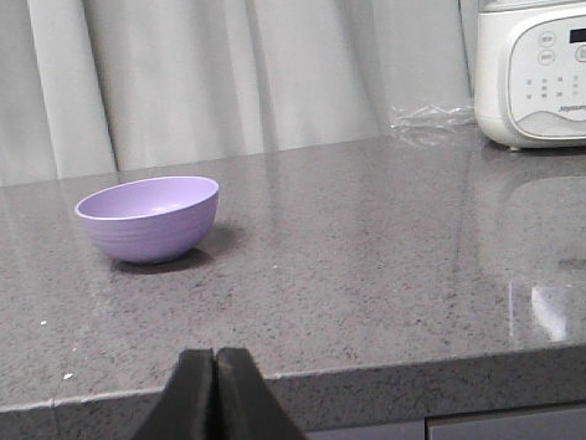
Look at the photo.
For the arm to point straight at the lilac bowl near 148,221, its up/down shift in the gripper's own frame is 3.8 inches down.
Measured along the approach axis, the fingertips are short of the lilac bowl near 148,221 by 14.9 inches.
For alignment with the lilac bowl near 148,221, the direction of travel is left.
